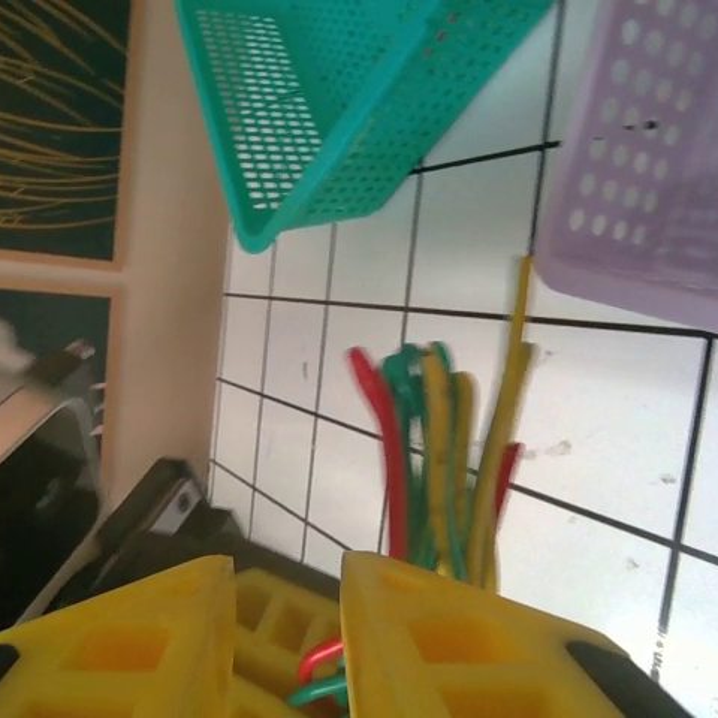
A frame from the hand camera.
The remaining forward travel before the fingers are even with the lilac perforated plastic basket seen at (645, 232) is 20.3 centimetres.
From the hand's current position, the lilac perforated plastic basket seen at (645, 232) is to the right.
